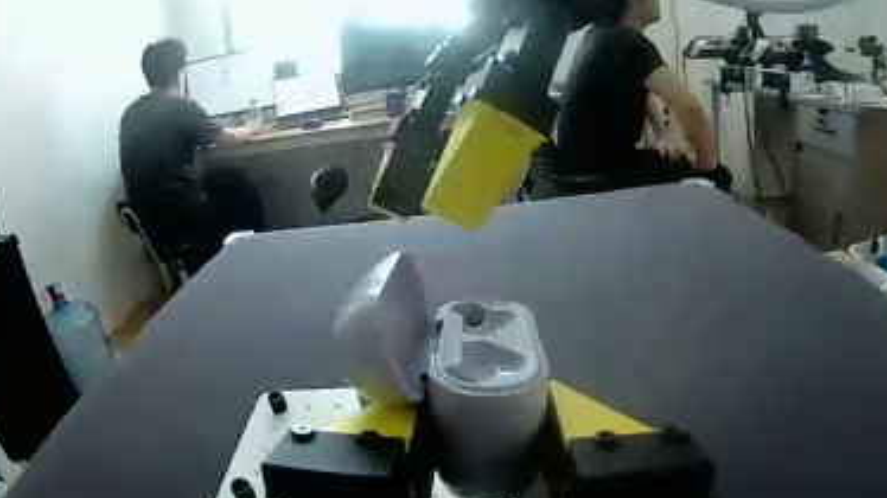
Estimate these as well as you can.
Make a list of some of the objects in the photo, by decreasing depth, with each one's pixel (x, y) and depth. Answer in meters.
- computer monitor: [231, 84], 2.394 m
- computer monitor: [297, 96], 2.277 m
- computer monitor: [373, 58], 2.195 m
- office chair: [171, 269], 1.881 m
- blue water jug: [86, 352], 1.205 m

